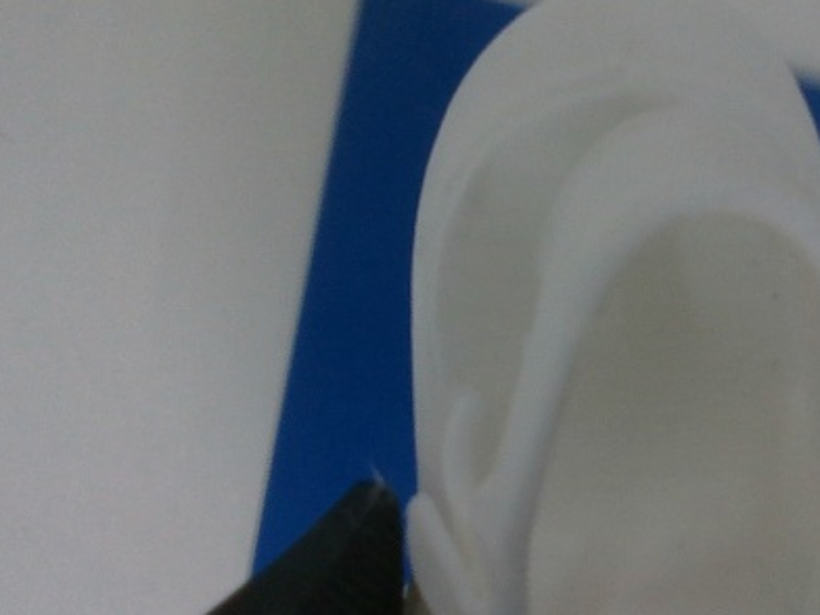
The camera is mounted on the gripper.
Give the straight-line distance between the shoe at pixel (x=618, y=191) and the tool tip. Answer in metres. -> 0.076
